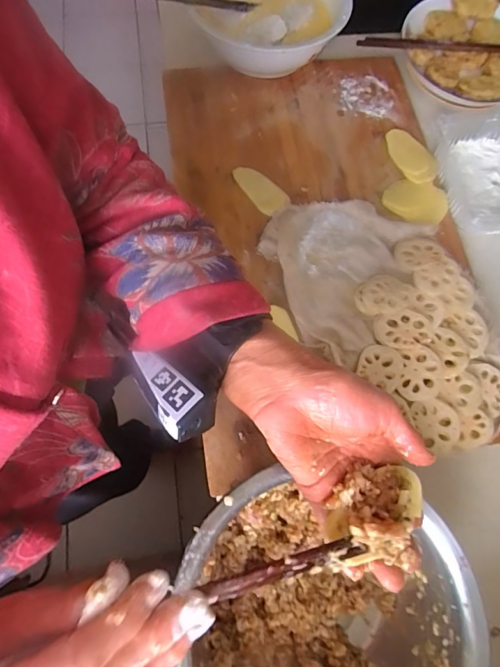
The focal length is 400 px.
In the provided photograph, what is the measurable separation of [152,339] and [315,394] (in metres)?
0.106

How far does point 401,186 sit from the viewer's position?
1.697 ft

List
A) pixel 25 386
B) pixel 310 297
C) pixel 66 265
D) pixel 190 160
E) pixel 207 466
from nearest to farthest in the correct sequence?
pixel 25 386
pixel 66 265
pixel 207 466
pixel 310 297
pixel 190 160

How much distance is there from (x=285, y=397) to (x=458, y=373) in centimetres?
28.7

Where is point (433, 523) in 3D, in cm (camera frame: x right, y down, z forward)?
(14.8, 15.0, 32.8)

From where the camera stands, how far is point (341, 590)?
1.297ft

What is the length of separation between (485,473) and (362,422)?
30.5cm

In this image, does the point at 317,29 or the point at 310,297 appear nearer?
the point at 310,297

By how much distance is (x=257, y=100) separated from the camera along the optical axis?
54.8 cm

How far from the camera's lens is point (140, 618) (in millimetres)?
195

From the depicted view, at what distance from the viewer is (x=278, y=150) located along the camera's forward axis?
52.1cm

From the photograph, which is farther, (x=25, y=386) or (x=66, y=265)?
(x=66, y=265)

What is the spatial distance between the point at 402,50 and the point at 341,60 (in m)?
0.090

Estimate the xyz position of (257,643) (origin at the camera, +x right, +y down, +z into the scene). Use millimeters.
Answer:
(7, 257, 351)

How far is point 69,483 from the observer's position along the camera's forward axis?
399 mm

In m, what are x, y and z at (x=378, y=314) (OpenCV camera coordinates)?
(0.150, -0.024, 0.458)

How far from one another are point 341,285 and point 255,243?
117 millimetres

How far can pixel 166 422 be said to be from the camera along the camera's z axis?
0.238 m

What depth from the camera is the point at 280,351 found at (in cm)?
24.7

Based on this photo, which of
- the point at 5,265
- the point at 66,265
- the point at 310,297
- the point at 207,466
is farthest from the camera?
the point at 310,297

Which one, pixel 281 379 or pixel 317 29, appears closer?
pixel 281 379

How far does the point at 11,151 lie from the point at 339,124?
500 mm

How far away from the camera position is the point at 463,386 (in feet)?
1.430
